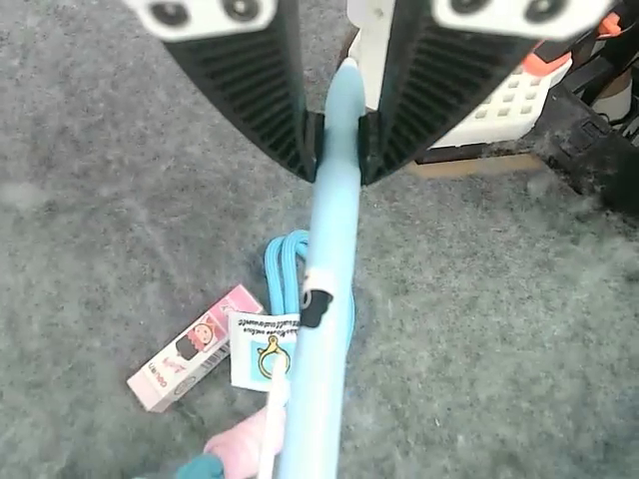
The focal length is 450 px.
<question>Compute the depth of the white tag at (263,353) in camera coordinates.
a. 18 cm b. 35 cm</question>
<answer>a</answer>
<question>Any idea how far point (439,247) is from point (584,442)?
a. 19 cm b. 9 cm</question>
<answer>b</answer>
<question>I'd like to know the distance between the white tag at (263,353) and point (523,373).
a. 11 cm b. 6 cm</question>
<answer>a</answer>
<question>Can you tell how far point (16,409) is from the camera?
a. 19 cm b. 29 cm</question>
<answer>a</answer>
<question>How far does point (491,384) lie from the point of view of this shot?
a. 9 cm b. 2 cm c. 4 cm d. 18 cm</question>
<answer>d</answer>
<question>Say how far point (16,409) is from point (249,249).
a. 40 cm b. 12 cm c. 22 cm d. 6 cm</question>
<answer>b</answer>
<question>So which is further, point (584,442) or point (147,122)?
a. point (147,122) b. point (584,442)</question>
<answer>a</answer>
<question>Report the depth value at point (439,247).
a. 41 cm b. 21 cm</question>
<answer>b</answer>
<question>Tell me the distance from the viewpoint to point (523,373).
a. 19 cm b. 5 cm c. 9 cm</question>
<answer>a</answer>
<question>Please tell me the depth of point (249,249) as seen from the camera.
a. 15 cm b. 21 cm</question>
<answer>b</answer>
